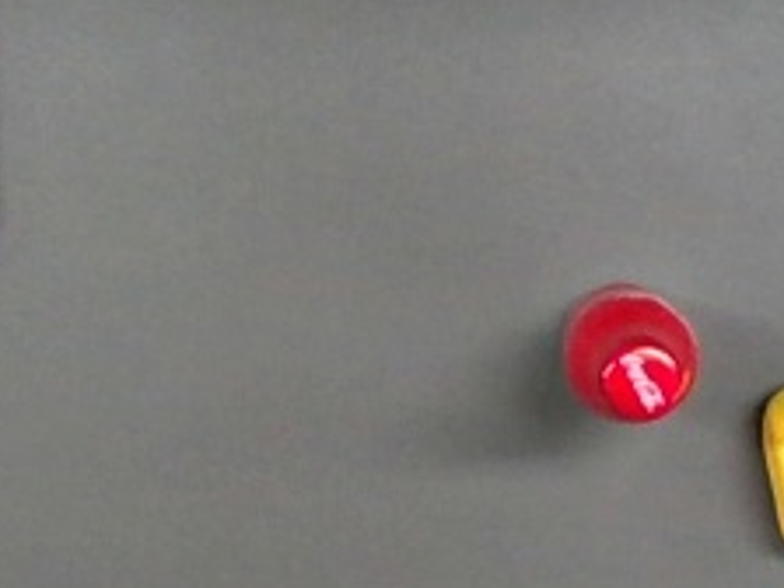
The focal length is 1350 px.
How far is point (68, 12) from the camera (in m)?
0.629
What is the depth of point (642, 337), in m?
0.469
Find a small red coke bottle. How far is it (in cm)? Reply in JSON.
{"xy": [631, 351], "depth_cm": 45.7}
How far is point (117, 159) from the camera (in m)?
0.635
